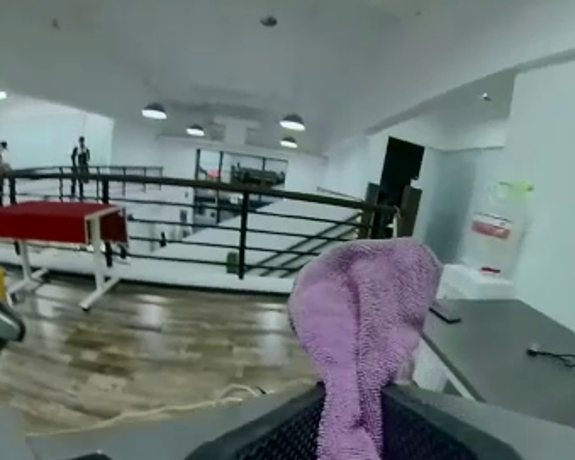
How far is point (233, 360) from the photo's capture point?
1.56 meters

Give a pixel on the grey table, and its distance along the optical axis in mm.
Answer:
(501,331), 666 mm

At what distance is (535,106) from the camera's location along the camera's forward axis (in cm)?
97.3

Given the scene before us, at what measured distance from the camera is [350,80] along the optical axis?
4.38 metres

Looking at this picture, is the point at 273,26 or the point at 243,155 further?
the point at 243,155

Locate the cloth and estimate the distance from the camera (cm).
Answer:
(360, 369), 9.3 cm

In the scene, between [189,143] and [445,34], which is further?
[189,143]

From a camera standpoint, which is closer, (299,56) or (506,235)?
(506,235)

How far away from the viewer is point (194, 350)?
1.62 metres

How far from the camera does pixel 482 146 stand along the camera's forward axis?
3405 mm

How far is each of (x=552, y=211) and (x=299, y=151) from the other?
5.57m

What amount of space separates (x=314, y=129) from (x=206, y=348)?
17.681ft

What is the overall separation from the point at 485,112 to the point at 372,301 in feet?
15.22

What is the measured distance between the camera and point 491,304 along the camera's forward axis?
90.0cm

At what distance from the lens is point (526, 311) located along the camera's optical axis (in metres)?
0.82

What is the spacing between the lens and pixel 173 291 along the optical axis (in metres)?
2.42

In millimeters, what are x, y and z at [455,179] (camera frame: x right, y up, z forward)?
(3131, 1065, 4223)

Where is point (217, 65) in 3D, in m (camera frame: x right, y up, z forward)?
(-1.362, 2.953, 4.448)

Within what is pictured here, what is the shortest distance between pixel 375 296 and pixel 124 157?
702.5 centimetres

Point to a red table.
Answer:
(56, 223)
